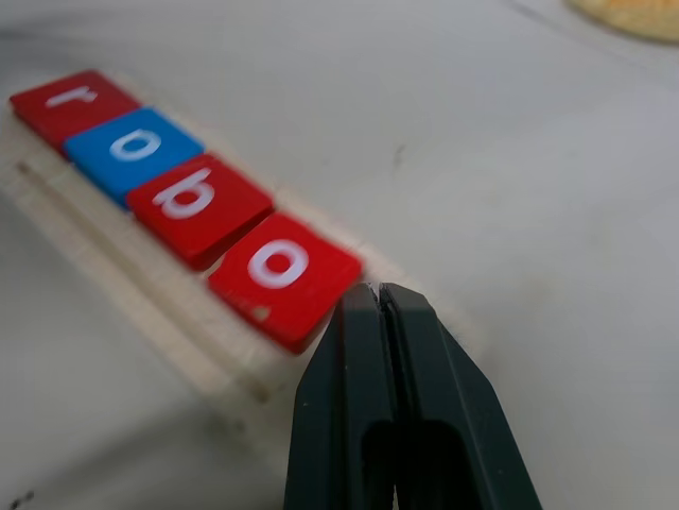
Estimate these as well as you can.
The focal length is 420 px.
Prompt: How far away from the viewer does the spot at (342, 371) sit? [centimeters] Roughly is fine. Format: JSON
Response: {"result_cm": 7}

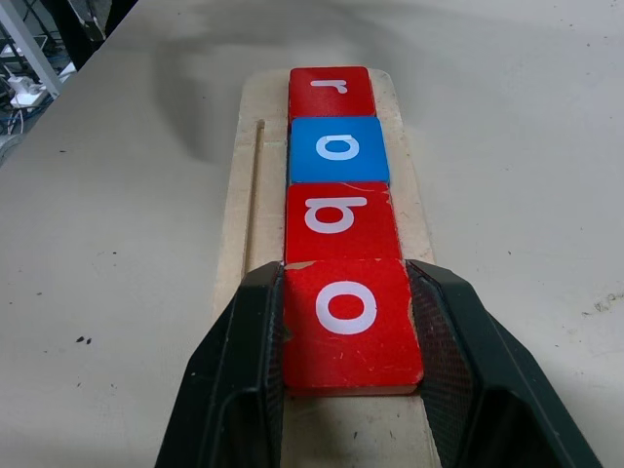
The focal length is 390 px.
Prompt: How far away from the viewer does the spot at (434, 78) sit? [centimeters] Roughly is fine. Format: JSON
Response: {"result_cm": 17}

